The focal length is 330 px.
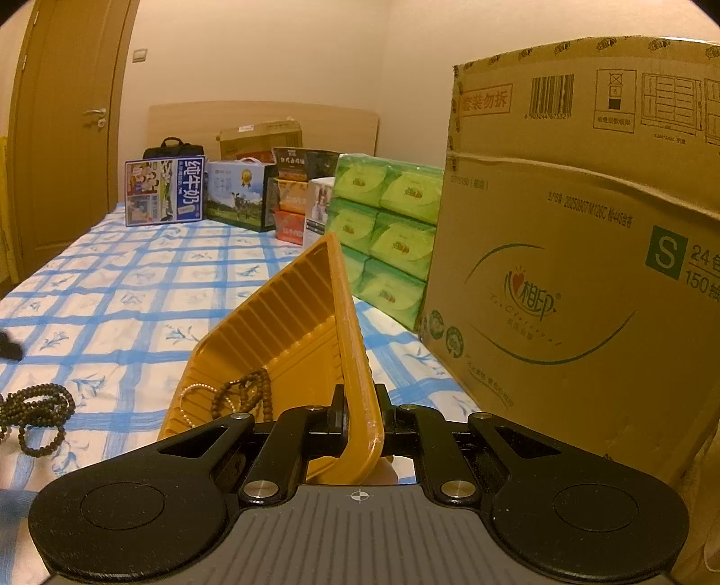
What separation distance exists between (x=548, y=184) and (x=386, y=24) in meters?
2.106

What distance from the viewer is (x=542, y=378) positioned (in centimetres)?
27.3

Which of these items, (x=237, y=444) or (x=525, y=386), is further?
(x=525, y=386)

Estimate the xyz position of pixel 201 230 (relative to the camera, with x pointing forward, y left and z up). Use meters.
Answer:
(0.919, 0.477, 0.241)

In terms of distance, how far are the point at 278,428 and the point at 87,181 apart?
87.06 inches

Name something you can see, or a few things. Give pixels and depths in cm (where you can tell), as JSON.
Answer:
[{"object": "yellow tray", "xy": [287, 311], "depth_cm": 34.4}, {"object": "big cardboard box", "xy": [585, 270], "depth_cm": 22.0}, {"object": "pearl bracelet", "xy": [194, 391]}, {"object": "door", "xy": [67, 135]}]

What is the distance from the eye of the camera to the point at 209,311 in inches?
19.56

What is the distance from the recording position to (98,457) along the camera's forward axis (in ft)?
0.726

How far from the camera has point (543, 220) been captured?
256 millimetres

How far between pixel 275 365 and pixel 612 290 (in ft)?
1.074

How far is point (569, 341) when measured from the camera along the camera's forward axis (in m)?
0.241

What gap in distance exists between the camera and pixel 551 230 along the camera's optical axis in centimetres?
24.9

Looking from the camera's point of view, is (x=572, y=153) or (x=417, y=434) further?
(x=572, y=153)

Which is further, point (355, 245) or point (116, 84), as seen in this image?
point (116, 84)

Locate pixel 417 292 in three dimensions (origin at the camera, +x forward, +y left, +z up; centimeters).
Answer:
(50.7, -8.8, 2.6)

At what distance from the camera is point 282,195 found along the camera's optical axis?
33.60 inches

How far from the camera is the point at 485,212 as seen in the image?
0.335 meters

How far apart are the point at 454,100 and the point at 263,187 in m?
0.668
